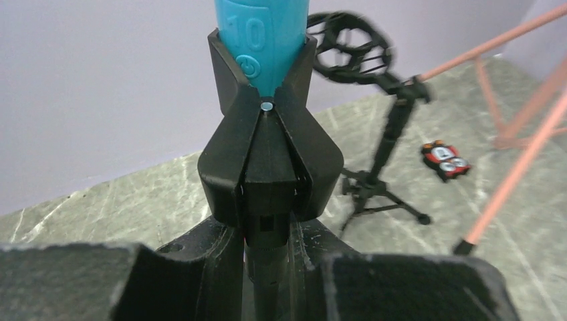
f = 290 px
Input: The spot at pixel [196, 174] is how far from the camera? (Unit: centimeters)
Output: Approximately 45.2 cm.
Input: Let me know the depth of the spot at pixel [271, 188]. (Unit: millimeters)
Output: Approximately 82 mm.
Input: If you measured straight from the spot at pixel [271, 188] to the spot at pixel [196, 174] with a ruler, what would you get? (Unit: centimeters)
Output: Approximately 39.4 cm.
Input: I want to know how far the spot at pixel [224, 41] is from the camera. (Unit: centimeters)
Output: Approximately 11.3 cm.
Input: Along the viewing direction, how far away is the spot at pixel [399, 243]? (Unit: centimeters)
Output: Approximately 38.5 cm.
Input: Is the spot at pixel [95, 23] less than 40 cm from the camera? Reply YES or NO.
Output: YES.
